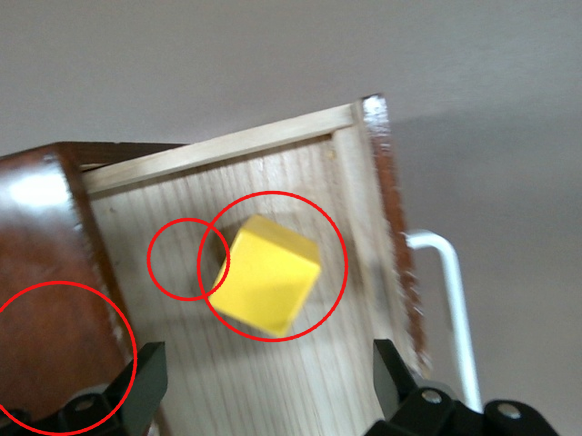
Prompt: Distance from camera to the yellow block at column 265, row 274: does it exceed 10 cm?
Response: yep

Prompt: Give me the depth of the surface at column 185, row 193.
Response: approx. 20.6 cm

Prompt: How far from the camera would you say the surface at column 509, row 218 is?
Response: approx. 33.4 cm

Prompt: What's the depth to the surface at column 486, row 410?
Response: approx. 9.8 cm

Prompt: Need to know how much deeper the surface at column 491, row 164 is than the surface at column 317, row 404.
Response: approx. 9.3 cm

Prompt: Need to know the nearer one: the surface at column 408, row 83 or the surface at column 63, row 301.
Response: the surface at column 63, row 301

